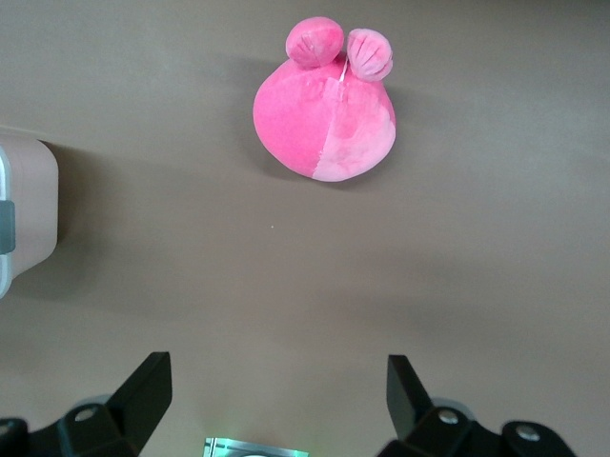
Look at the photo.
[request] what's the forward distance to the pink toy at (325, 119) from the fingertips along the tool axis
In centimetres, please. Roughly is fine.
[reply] approximately 27 cm
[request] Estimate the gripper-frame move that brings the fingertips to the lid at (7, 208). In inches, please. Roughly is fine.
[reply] 13 in left; 2 in up; 11 in forward
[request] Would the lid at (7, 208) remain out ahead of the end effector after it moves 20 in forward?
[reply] no
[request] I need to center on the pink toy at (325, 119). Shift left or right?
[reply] right
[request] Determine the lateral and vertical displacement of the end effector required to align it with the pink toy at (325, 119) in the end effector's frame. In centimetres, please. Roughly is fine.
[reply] 3 cm right; 15 cm up
